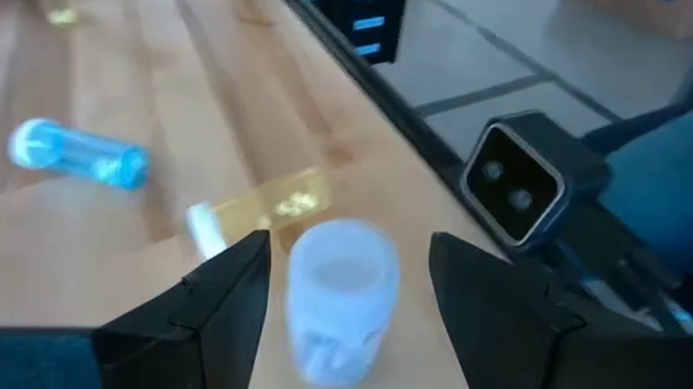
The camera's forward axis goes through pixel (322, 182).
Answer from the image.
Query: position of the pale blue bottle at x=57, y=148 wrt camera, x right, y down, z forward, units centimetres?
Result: (-13.6, -1.7, 20.4)
